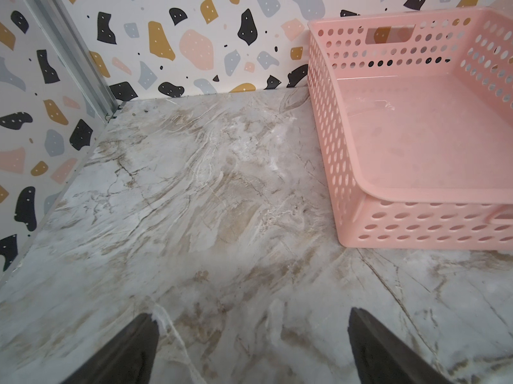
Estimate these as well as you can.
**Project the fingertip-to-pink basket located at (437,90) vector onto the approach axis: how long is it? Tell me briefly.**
About 0.300 m, forward only.

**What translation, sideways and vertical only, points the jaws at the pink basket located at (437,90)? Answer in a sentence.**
That's 0.281 m to the right and 0.078 m up.

